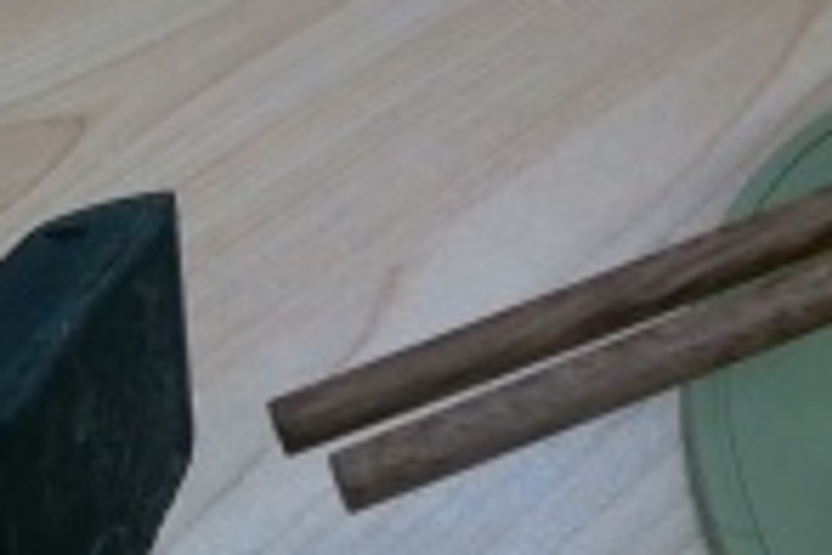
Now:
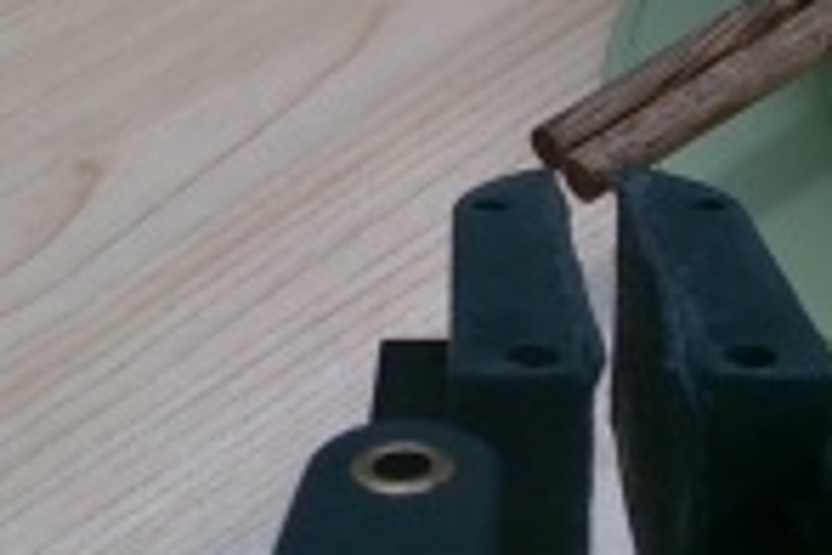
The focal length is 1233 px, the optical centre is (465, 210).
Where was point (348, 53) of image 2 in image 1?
[354, 341]
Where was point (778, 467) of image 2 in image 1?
on the gripper
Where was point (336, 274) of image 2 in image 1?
out of view
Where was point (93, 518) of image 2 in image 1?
out of view
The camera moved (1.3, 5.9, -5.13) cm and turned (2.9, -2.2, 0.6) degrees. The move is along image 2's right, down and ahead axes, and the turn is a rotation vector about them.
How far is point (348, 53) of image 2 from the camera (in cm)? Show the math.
In image 1: (354, 341)
Lens distortion: small
Without the rotation = (354, 341) rotated by (-2.9, 2.2, -0.6) degrees = (403, 405)
Parallax in y = 405 - 53 = 352 px
Pixels from centre = 405 - 210 = 195 px
Depth = (focal length * move down - pixels from centre * move ahead) / parallax = (1233 * 5.9 - 195 * (-5.13)) / 352 = (7274.7 - (-1000.35)) / 352 = 8275.05 / 352 = 23.5 cm
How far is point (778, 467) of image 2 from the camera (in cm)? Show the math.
In image 1: it moves with the camera, so can't triangulate
Depth ≈ 7.7 cm
